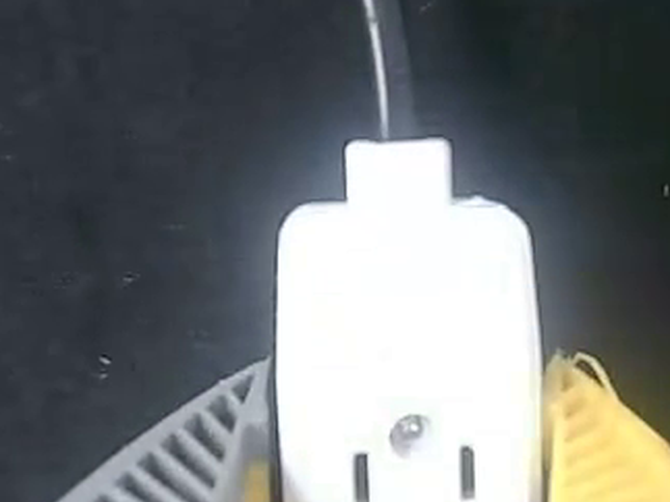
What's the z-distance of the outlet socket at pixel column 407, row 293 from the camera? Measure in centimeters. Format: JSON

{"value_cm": 10.9}

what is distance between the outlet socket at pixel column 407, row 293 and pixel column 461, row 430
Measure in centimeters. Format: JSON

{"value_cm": 1.7}

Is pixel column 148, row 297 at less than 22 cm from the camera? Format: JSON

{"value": true}

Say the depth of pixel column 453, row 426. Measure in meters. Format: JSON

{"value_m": 0.109}

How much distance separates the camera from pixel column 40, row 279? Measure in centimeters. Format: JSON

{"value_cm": 14.7}

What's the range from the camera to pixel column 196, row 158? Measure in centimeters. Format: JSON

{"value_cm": 14.2}

